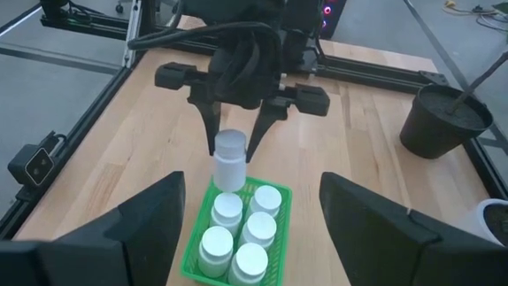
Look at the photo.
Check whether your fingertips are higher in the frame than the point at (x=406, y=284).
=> Yes.
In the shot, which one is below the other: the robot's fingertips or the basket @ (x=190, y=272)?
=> The basket @ (x=190, y=272).
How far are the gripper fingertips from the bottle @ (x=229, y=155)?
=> Roughly 0.220 meters.
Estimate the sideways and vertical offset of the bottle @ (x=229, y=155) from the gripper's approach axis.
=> Left 0.005 meters, down 0.072 meters.
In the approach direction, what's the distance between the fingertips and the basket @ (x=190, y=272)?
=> Roughly 0.163 meters.
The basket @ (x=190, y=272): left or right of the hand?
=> Left.
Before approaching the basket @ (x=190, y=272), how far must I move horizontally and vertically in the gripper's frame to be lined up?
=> Left 0.050 meters, down 0.200 meters.
